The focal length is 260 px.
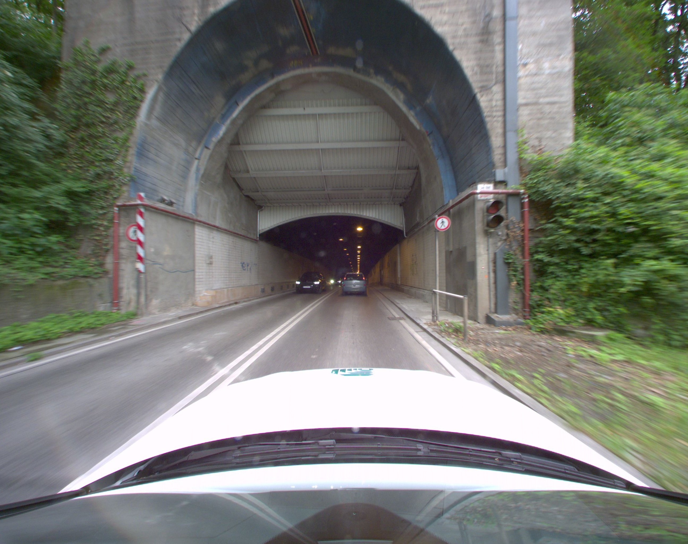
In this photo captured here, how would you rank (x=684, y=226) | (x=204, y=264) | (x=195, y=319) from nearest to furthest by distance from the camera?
1. (x=684, y=226)
2. (x=195, y=319)
3. (x=204, y=264)

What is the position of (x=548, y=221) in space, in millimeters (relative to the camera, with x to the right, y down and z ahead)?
(5206, -1263, 6712)

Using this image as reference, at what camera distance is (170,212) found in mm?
9020

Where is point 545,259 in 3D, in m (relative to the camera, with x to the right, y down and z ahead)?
(5.02, -0.28, 6.56)

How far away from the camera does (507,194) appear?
23.0 feet

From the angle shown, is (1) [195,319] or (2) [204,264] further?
(2) [204,264]

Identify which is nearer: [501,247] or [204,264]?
[501,247]

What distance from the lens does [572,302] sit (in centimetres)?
604

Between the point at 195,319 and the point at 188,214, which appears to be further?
the point at 188,214

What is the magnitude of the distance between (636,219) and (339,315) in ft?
25.6

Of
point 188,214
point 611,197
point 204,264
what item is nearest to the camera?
point 611,197

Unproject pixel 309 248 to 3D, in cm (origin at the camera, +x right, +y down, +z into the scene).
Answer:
(-463, -254, 3007)

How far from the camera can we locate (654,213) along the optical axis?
16.9 feet

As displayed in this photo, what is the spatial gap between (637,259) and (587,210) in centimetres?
135

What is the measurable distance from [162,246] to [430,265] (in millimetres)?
10514

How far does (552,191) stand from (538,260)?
176 centimetres

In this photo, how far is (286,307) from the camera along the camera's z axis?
1115 cm

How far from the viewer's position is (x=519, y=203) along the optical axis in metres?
6.93

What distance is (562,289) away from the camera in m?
6.23

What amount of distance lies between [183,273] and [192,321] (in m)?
2.79

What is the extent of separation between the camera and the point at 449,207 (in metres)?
8.70

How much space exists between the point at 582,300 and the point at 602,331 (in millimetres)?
941

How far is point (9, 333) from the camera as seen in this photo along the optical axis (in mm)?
1859
